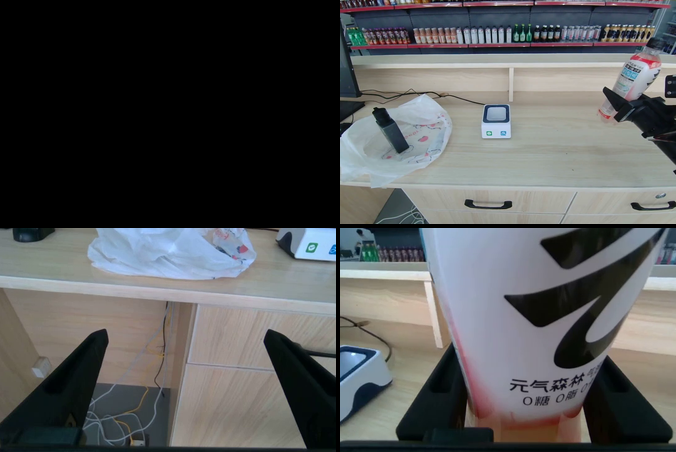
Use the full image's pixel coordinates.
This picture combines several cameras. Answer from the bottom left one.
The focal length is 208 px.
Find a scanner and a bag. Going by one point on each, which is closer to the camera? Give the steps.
Scanner: at (316, 242), depth ≈ 39.6 cm
Bag: at (173, 252), depth ≈ 24.6 cm
Compare the depths: 24.6 < 39.6
Closer: bag
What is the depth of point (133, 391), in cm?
124.3
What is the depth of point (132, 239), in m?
0.228
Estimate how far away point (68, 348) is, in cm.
109.8
